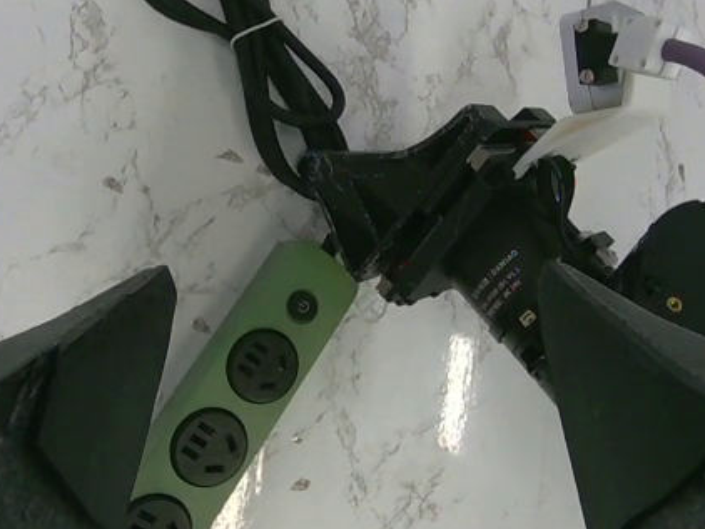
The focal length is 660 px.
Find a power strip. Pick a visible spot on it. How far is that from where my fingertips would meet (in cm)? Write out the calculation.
Where the fingertips would meet: at (353, 283), depth ≈ 14.9 cm
Power strip: at (219, 416), depth ≈ 31.3 cm
Ahead = object depth − fingertip depth = 31.3 − 14.9 = 16.4 cm
Right of the fingertips ≈ -6.6 cm
Down from the fingertips ≈ 8.5 cm
Total distance = √(ahead² + right² + down²) = √(16.4² + (-6.6)² + 8.5²) = 19.6 cm
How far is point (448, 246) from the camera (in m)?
0.27
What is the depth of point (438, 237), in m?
0.27
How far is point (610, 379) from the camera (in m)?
0.11
